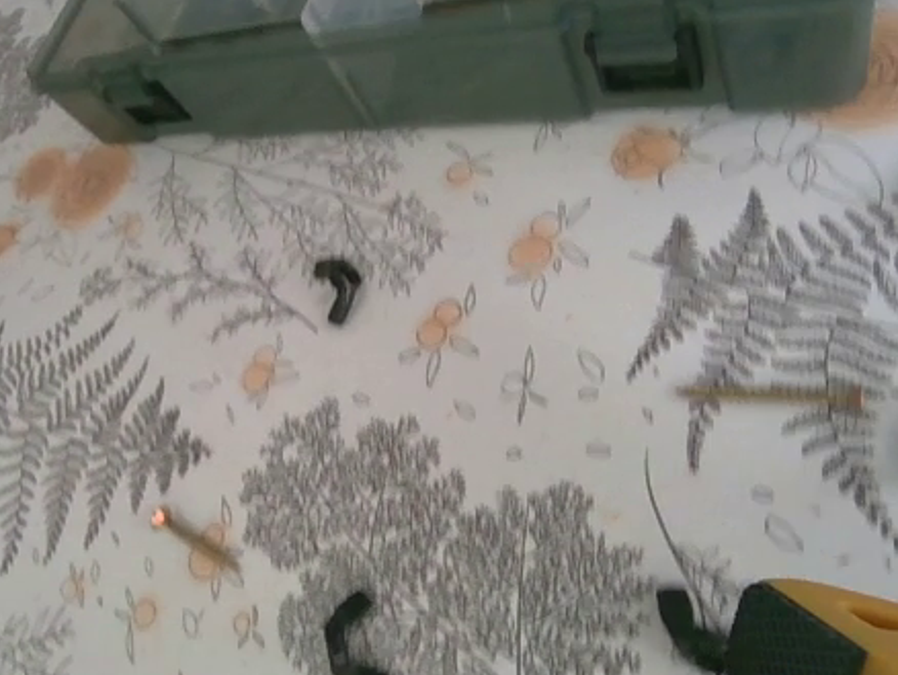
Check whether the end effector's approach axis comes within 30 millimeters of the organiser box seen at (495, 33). no
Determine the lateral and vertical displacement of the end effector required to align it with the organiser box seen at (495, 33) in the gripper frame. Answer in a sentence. It's 45 millimeters to the right and 46 millimeters up in the gripper's frame.
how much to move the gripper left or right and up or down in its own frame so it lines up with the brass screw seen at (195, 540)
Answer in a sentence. To line the gripper up with the brass screw seen at (195, 540) in its own frame, it should move 41 millimeters to the left and 93 millimeters down.
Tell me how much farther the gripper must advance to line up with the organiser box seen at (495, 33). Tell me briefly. 166 millimeters or so.
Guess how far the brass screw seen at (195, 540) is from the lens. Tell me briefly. About 243 millimeters.
